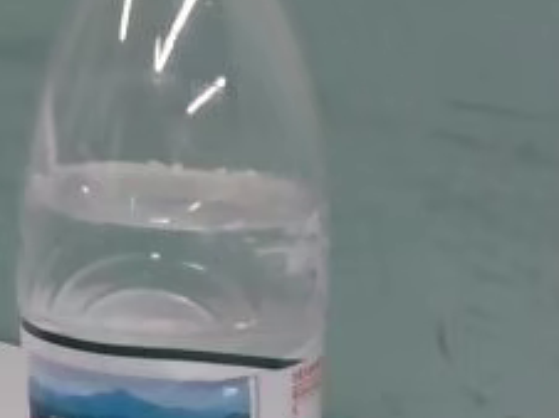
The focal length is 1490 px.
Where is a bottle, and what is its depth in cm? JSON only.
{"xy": [174, 283], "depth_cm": 28.1}
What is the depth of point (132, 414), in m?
0.284
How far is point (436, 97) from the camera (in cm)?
57.5
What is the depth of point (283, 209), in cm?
28.8
